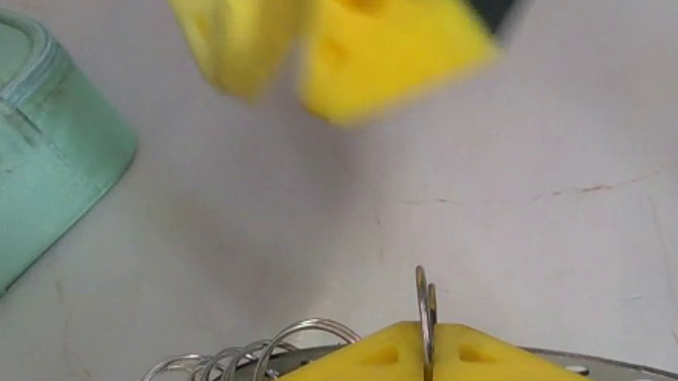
### Which way is the pale green zip case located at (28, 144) from the fingertips, left or right, and how far, in millimetres? Reply in plain English.
The sideways correction needed to align the end effector with the pale green zip case is 210mm to the left.

### Forward gap along the gripper's axis between gripper tips and the pale green zip case, in millimetres? Reply in plain English.
The gripper's remaining advance to be level with the pale green zip case is 211mm.

